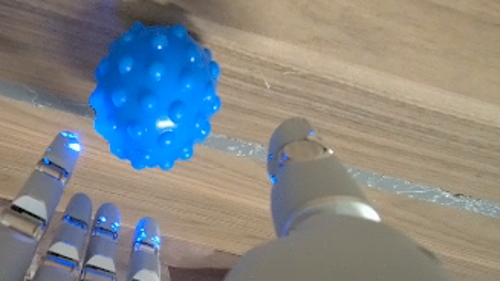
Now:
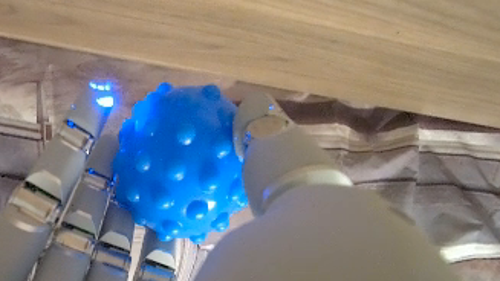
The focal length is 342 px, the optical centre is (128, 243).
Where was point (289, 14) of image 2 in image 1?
[262, 205]
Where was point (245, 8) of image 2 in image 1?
[221, 197]
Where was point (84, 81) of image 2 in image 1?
hidden
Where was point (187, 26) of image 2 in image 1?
[169, 205]
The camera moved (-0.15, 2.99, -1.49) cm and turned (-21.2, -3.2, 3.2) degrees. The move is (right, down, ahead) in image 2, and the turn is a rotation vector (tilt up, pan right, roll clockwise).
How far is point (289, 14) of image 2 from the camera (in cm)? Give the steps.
Match in image 1: (262, 205)
Lens distortion: small, but non-square pixels can throw off triangulation
Depth by eye ≈ 30.4 cm
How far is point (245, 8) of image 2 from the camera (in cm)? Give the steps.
Match in image 1: (221, 197)
Lens distortion: small, but non-square pixels can throw off triangulation
Depth by eye ≈ 30.5 cm
